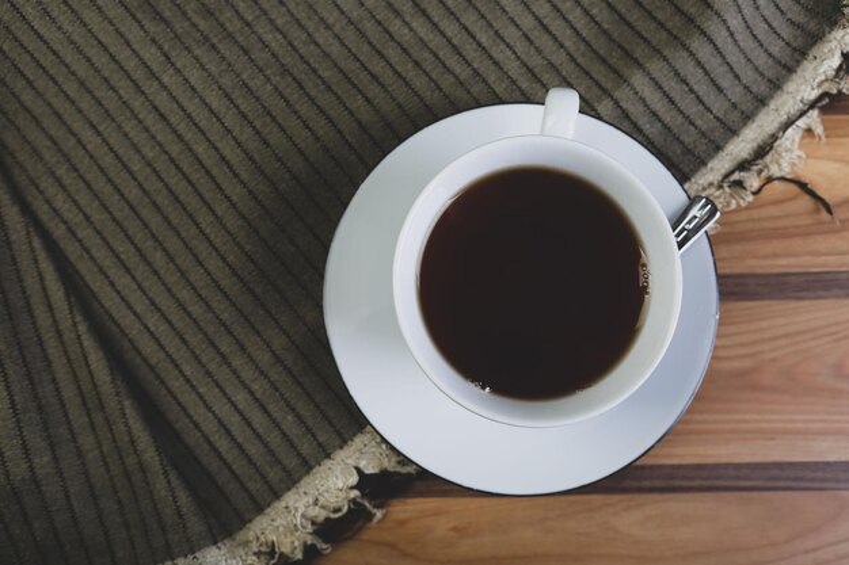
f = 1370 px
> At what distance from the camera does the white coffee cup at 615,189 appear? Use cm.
About 47.6 centimetres.
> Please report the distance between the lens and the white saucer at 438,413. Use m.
Close to 0.507 metres.
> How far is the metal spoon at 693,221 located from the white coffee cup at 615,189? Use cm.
About 4.1 centimetres, straight-line.
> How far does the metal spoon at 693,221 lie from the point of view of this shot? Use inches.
The metal spoon at 693,221 sits about 19.7 inches away.
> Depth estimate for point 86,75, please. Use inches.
Maybe 20.8 inches.
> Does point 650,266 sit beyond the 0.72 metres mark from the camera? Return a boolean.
false
